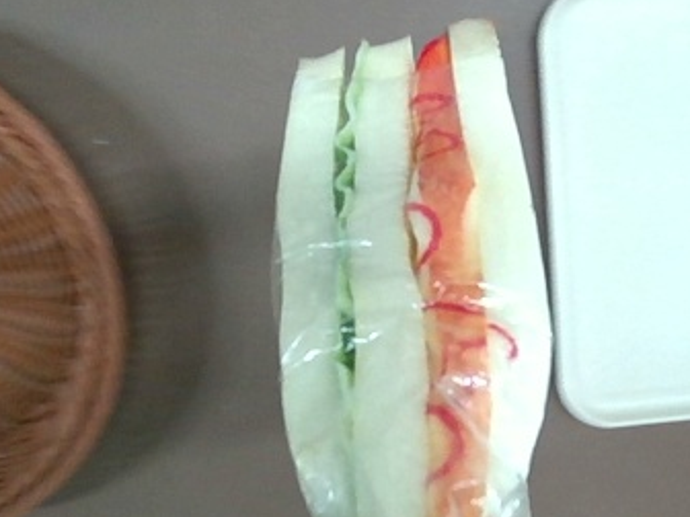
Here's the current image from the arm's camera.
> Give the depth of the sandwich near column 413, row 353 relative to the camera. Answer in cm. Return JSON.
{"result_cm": 13.8}
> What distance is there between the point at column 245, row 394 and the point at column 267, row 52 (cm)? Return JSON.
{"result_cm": 20.5}
